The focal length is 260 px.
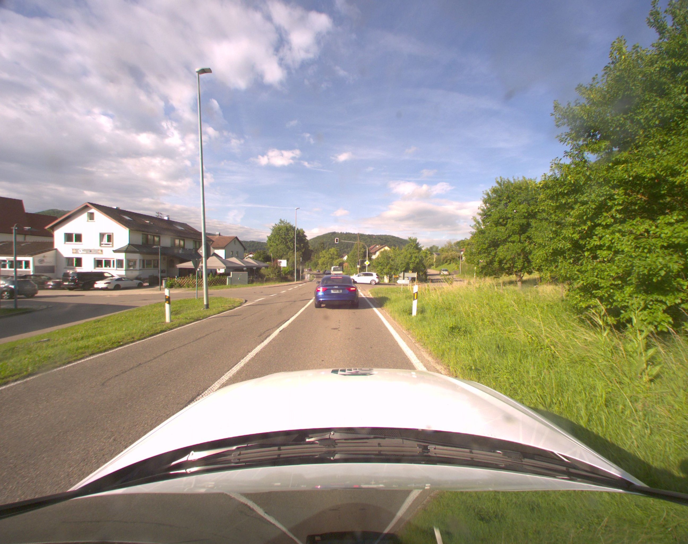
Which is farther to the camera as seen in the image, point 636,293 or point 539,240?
point 539,240

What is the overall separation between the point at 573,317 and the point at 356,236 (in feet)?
175

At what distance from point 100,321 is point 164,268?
30.4m

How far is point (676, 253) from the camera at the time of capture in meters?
4.28

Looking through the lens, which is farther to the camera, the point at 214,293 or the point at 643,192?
the point at 214,293

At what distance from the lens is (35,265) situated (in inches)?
1207

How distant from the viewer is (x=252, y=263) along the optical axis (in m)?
41.7

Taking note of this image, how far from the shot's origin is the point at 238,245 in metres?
61.5

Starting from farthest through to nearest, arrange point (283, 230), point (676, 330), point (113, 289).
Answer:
point (283, 230) > point (113, 289) > point (676, 330)

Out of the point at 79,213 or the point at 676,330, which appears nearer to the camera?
the point at 676,330

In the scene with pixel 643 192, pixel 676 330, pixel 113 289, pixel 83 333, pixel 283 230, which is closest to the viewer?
pixel 676 330

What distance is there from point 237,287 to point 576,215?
2825cm

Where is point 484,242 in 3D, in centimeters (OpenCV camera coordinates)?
(886, -179, 1685)

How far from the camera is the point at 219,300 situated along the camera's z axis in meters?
15.0

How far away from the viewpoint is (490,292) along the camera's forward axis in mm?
12475

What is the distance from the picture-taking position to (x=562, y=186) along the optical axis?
510 cm

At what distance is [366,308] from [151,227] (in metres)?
39.5

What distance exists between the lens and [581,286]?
5382mm

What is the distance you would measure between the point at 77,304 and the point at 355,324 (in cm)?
2096

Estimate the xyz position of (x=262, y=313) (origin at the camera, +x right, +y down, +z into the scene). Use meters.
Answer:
(-3.18, 1.57, 9.48)

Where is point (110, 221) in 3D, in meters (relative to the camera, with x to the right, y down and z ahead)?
(-29.49, -5.97, 31.85)

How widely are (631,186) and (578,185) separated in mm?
1141

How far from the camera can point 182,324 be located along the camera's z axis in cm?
786
